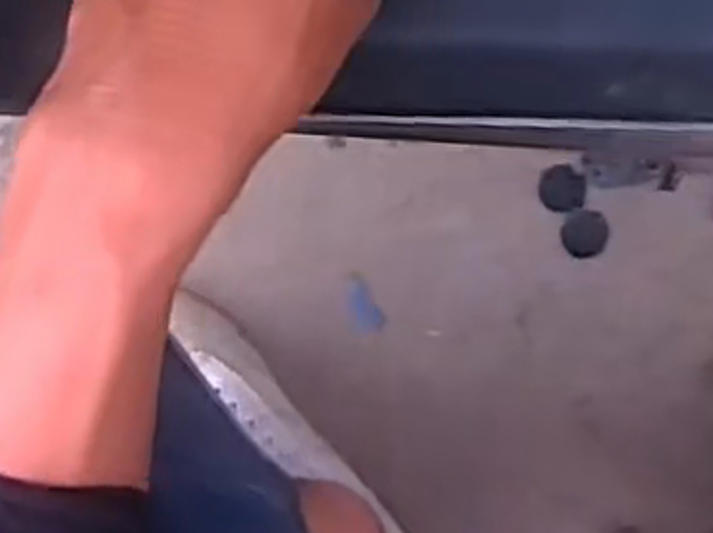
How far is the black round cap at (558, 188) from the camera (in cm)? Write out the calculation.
Edges: (537, 188), (587, 188)
Physical span ≈ 3.2 cm
Span in the image = 587 - 537 = 50 px
Focal length ≈ 1280 px
Depth = focal length · physical span / span in the image = 1280 · 3.2 / 50 = 81.9 cm
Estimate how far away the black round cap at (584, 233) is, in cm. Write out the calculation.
Edges: (559, 233), (610, 233)
Physical span ≈ 3.3 cm
Span in the image = 610 - 559 = 51 px
Depth = focal length · physical span / span in the image = 1280 · 3.3 / 51 = 82.8 cm
